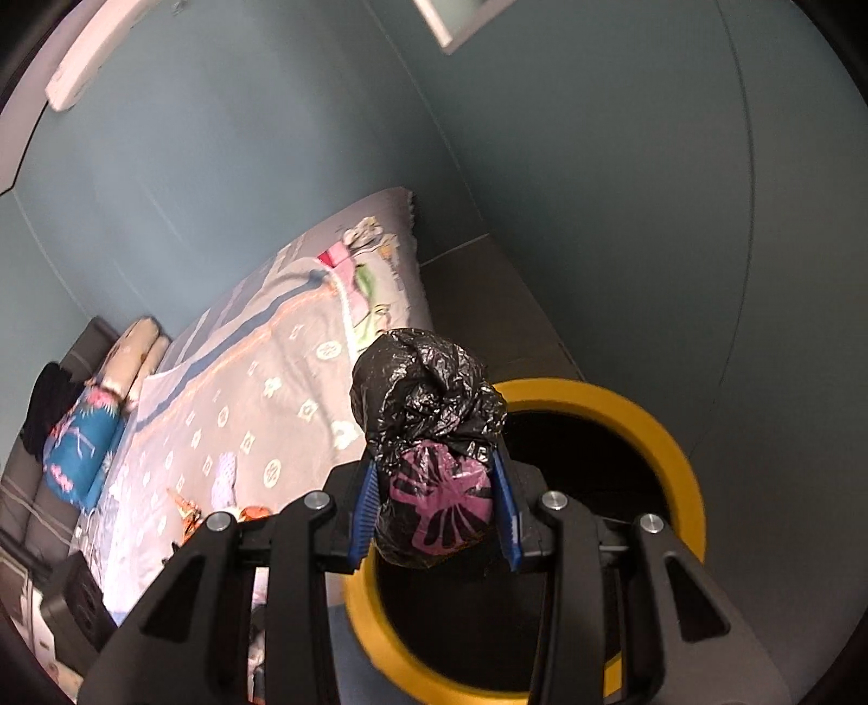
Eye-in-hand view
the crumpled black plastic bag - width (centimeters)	4.7
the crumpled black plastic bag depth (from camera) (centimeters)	10.6
